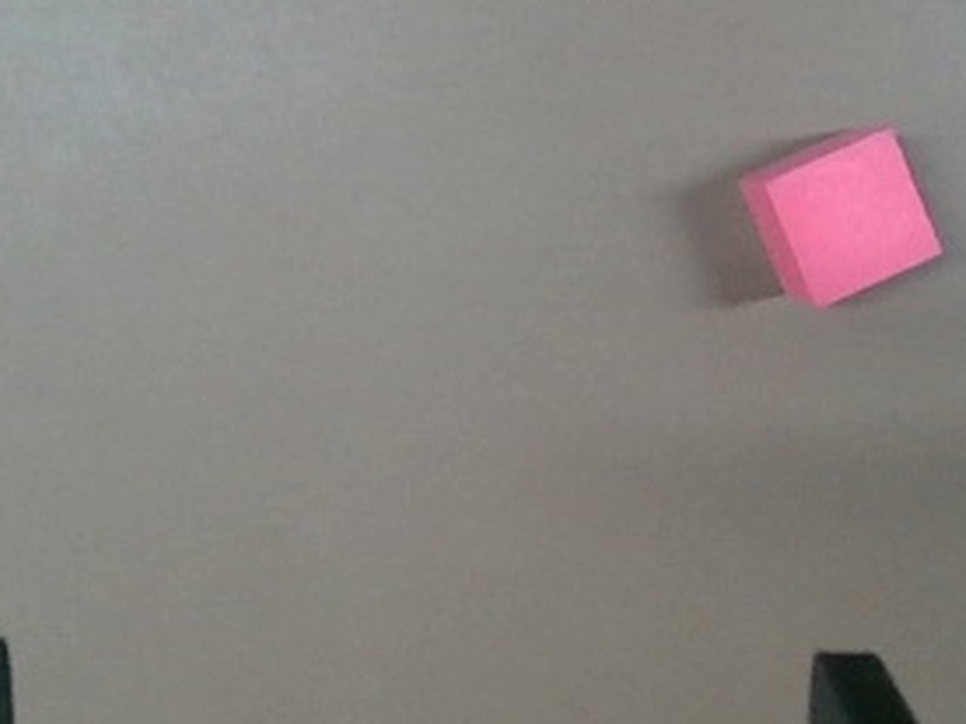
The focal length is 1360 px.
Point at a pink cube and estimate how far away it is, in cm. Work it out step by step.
Pixel: (841, 215)
Edge pixels: (769, 247), (914, 186)
Apparent size = sqrt((914 - 769)**2 + (247 - 186)**2) = 157 px
Real size ~ 6.6 cm
Distance from the camera = focal length * real size / apparent size = 1360 * 6.6 / 157 = 57.2 cm
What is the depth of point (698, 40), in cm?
63.3
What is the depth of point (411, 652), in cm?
64.9
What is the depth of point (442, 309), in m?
0.640
